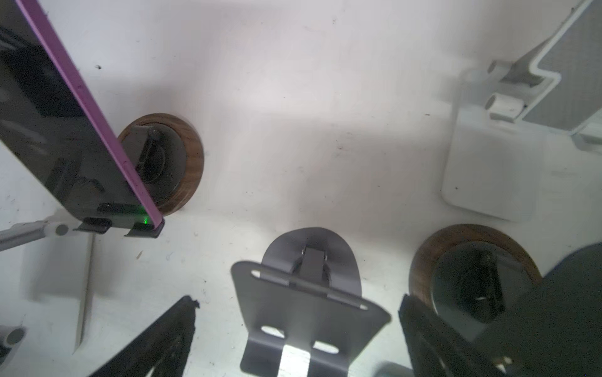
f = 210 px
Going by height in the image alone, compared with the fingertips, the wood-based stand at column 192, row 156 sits higher.
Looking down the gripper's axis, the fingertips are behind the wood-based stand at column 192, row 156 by 4.8 inches.
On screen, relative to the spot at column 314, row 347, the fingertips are higher.
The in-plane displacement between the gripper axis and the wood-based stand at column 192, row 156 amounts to 3.9 inches to the left and 0.9 inches up.
